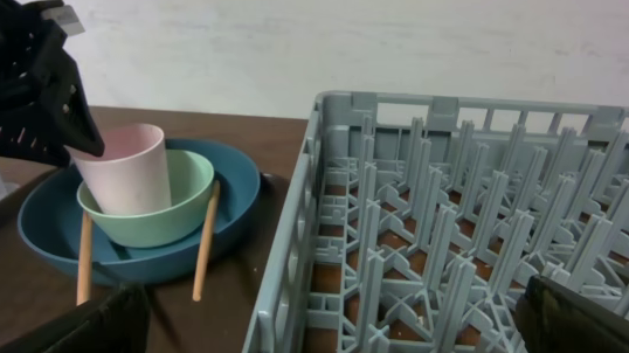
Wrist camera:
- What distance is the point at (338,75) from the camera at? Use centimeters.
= 59.2
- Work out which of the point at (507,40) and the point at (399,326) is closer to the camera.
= point at (399,326)
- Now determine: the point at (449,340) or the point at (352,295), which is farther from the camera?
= point at (352,295)
